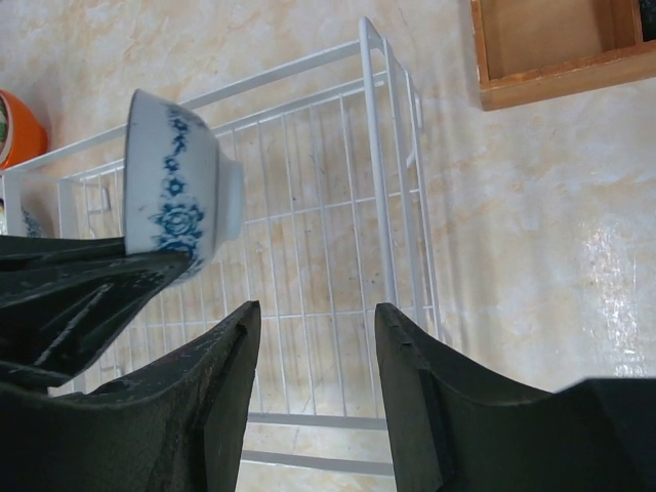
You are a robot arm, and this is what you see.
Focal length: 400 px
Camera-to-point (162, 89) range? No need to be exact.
45 centimetres.
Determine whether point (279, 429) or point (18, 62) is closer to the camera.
Point (279, 429).
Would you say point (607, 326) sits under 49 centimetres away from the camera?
Yes.
